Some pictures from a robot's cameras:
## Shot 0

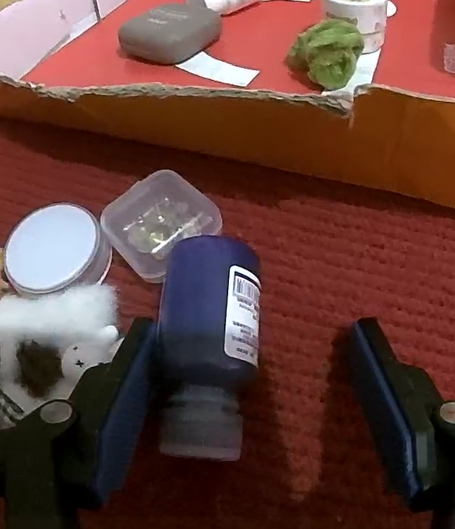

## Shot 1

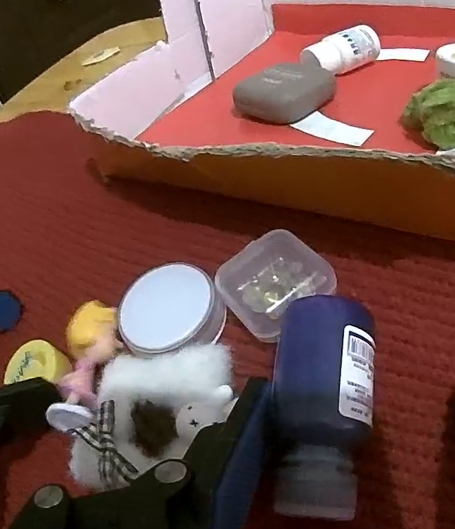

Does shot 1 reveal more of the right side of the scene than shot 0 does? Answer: No.
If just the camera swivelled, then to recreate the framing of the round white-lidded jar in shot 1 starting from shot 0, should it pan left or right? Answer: Left.
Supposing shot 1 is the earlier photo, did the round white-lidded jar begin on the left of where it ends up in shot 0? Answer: No.
